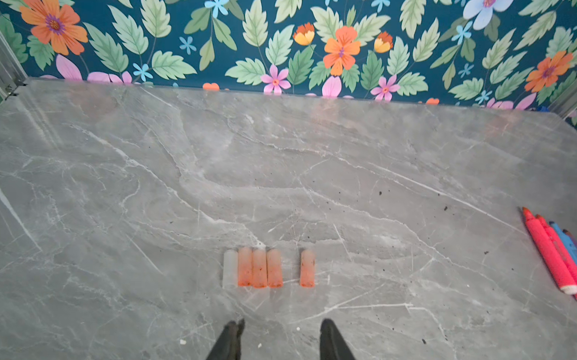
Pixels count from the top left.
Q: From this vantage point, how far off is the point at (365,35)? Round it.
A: That's 49cm.
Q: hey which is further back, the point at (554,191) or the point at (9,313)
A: The point at (554,191), I'd say.
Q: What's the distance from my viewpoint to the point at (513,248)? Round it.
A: The camera is 34cm from the point at (513,248).
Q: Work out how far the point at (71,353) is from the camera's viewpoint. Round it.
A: Depth: 20cm.
